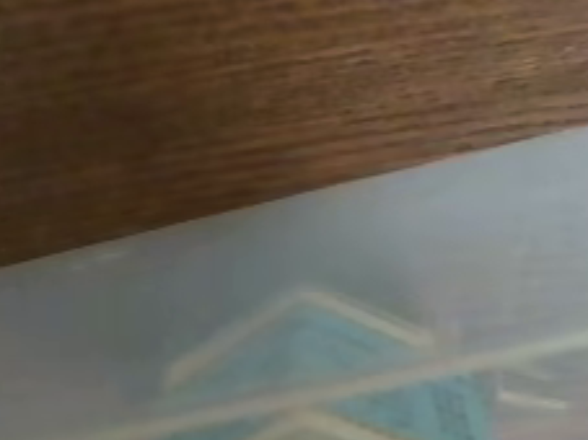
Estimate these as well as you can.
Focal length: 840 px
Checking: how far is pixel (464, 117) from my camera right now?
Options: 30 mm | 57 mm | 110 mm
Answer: 110 mm
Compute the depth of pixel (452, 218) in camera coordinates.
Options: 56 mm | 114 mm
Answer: 114 mm
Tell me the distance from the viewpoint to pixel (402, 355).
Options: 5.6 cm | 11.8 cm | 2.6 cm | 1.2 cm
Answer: 11.8 cm
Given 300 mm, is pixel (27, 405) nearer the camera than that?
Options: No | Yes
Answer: Yes
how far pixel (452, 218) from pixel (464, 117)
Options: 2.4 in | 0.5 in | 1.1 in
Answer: 0.5 in
